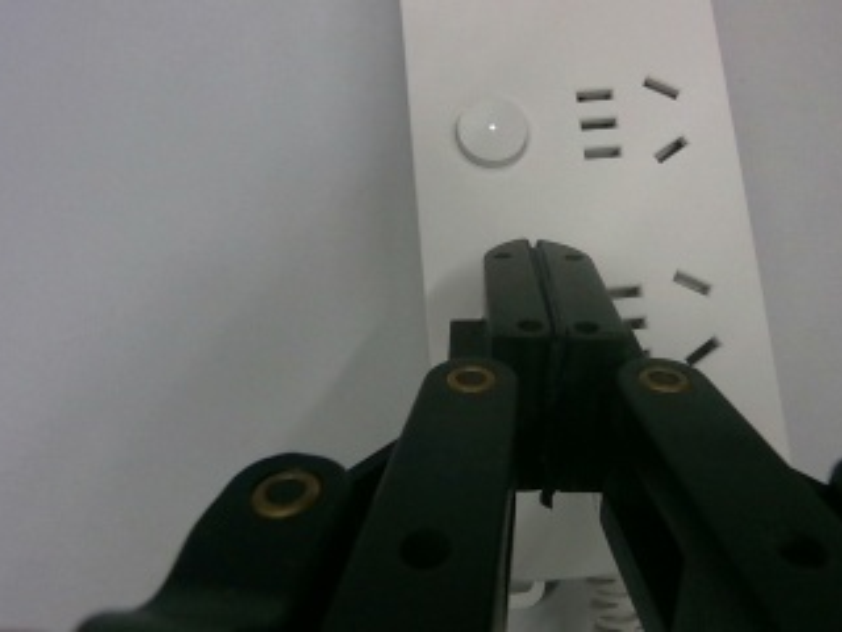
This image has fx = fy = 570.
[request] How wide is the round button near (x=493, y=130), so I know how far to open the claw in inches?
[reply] 0.6 inches
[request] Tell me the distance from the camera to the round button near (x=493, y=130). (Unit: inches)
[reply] 4.6 inches
